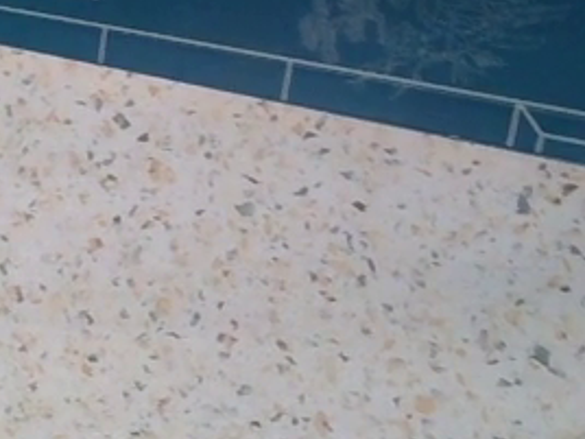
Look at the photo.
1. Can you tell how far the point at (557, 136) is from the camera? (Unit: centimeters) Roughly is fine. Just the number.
18
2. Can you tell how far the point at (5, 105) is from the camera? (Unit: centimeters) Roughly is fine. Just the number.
22
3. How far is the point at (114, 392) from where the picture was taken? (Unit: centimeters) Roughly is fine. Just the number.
22
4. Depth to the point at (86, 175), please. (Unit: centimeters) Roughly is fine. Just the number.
22
